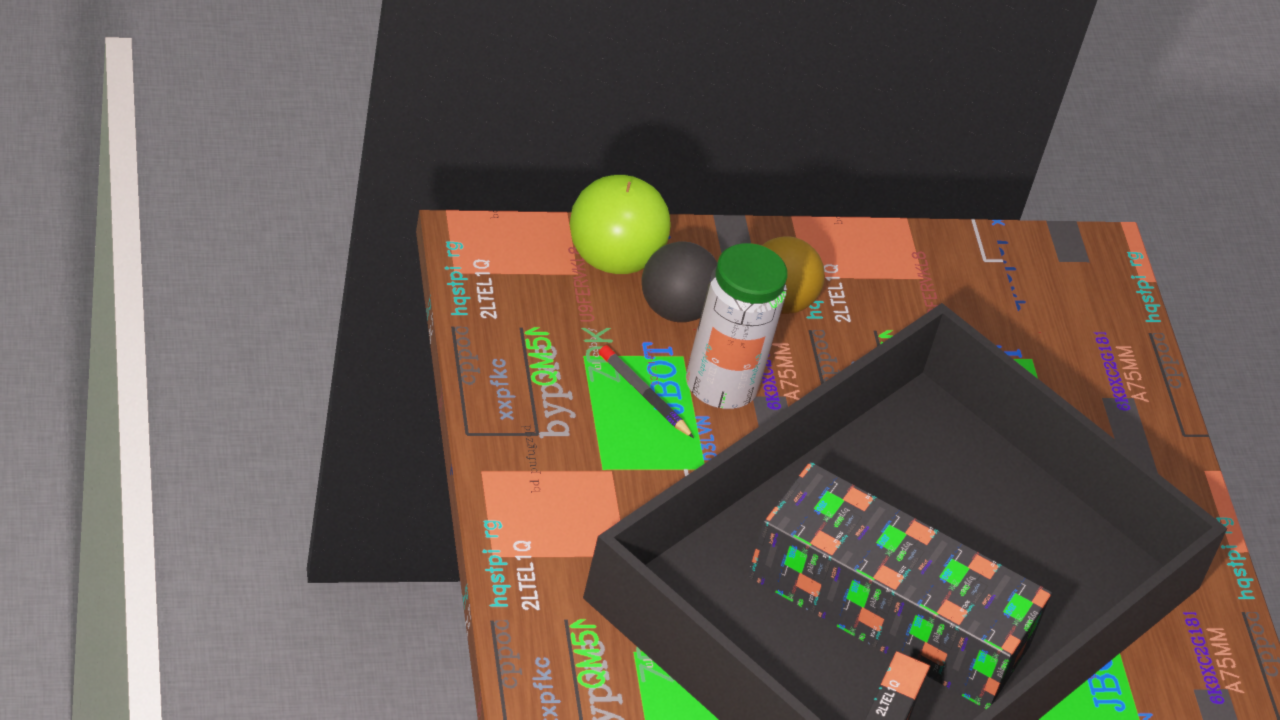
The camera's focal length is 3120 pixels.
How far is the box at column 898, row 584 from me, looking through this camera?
About 2.33 metres from the camera.
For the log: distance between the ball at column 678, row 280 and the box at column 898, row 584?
That's roughly 0.35 metres.
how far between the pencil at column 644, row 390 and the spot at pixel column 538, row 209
Roughly 0.52 metres in a straight line.
